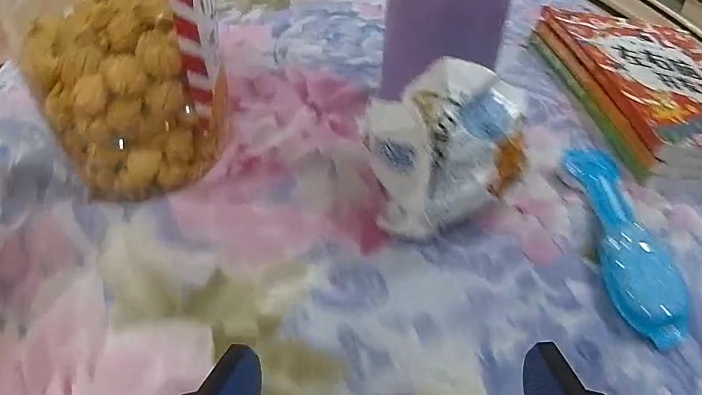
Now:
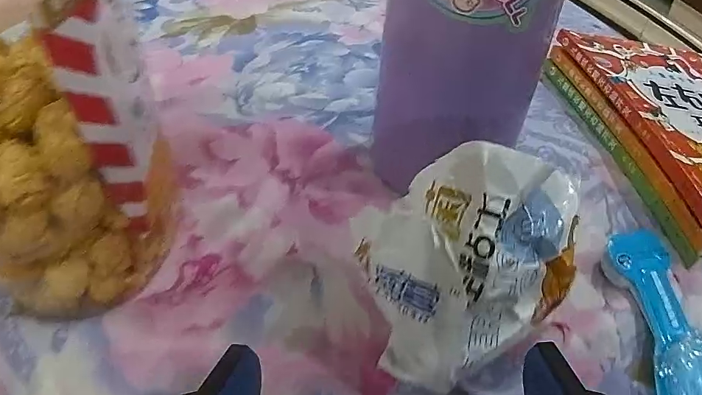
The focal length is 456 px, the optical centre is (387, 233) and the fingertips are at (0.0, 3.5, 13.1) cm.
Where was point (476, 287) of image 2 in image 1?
[442, 151]
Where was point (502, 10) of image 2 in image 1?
out of view
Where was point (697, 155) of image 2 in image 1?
[650, 98]
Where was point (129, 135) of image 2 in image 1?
[206, 55]
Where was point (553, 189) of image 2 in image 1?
[501, 91]
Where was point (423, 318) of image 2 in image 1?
[405, 171]
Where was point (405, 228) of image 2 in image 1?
[393, 112]
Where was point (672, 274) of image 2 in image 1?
[622, 184]
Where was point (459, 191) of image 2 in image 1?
[432, 92]
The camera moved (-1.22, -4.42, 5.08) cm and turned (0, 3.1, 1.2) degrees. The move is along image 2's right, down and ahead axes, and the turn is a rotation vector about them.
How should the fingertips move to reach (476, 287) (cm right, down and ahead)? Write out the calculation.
In image 1: (442, 151)
Lens distortion: small
Without the rotation = (442, 151) rotated by (0, -3.1, -1.2) degrees = (415, 151)
Shift in y = 151 - 287 = -136 px
Pixels from centre = 151 - 233 = -82 px
Depth = (focal length * move down - pixels from centre * move ahead) / shift = (456 * (-4.42) - (-82) * 5.08) / (-136) = (-2015.52 - (-416.56)) / (-136) = -1598.96 / (-136) = 11.8 cm
Right of the camera = (x - centre x) * depth / focal length = (476 - 387) * 11.8 / 456 = 2.3 cm
Down from the camera = (y - centre y) * depth / focal length = (287 - 233) * 11.8 / 456 = 1.4 cm
From the fingertips = (right, down, depth) - fingertips = (2.3, 1.4, 11.8) - (0.0, 3.5, 13.1) = (2.3, -2.1, -1.3) cm
Between the fingers? no
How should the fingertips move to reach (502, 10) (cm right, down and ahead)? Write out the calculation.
In image 1: out of view, so can't triangulate
Depth by eye ≈ 11.9 cm
Right of the camera ≈ 3.4 cm
Down from the camera ≈ -6.5 cm
From the fingertips = (right, down, depth) - fingertips = (3.4, -6.5, 11.9) - (0.0, 3.5, 13.1) = (3.4, -10.0, -1.2) cm
Between the fingers? no
